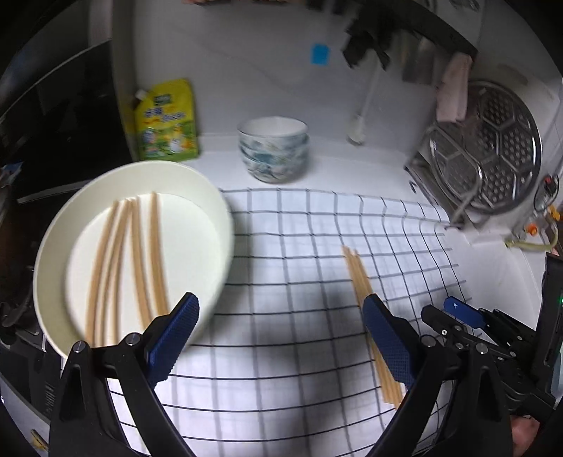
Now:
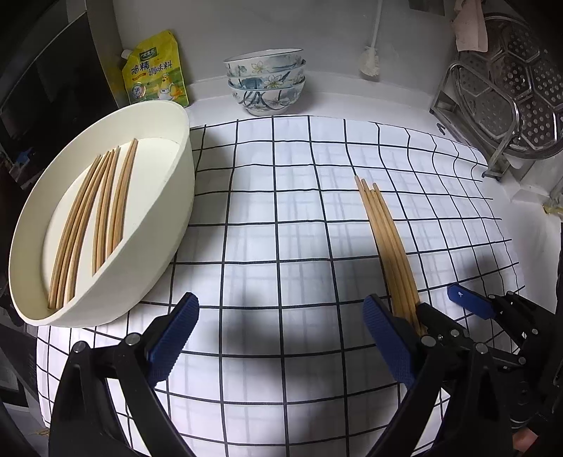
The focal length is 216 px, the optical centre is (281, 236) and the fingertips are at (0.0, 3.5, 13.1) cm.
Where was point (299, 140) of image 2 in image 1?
[300, 212]
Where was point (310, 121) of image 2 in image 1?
[309, 195]
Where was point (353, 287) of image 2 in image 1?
[343, 327]
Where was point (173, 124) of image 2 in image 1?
[194, 188]
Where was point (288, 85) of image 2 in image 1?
[294, 162]
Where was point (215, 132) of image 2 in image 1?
[230, 198]
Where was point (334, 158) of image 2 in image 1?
[327, 228]
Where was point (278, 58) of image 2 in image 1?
[288, 138]
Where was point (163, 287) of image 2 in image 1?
[205, 332]
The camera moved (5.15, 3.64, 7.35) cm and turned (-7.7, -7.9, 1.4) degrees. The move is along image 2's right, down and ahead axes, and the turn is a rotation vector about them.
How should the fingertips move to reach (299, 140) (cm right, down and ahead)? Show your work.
In image 1: (300, 212)
Lens distortion: too large to triangulate
Estimated depth ≈ 25.2 cm
Right of the camera ≈ 2.3 cm
Down from the camera ≈ -12.0 cm
From the fingertips = (right, down, depth) − fingertips = (2.3, -12.0, 25.2) − (0.0, 3.5, 13.1) = (2.3, -15.5, 12.1) cm
Would closing now pinch that exact spot? no
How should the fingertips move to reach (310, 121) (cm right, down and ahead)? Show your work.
In image 1: (309, 195)
Lens distortion: too large to triangulate
Estimated depth ≈ 25.0 cm
Right of the camera ≈ 3.8 cm
Down from the camera ≈ -14.9 cm
From the fingertips = (right, down, depth) − fingertips = (3.8, -14.9, 25.0) − (0.0, 3.5, 13.1) = (3.8, -18.4, 11.9) cm
Would closing now pinch that exact spot? no
